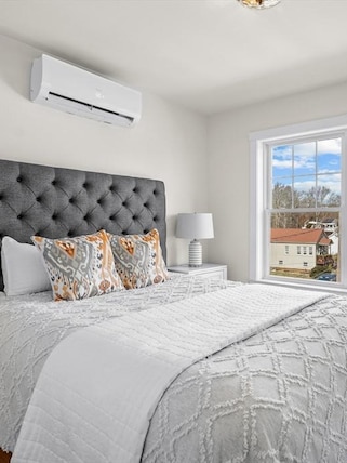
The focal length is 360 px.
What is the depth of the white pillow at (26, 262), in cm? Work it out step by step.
Endpoints: (9, 236), (9, 296)
Real size ≈ 34.4 cm
Apparent size = 296 − 236 = 60 px
Distance = focal length × real size / apparent size = 360 × 34.4 / 60 = 206.4 cm
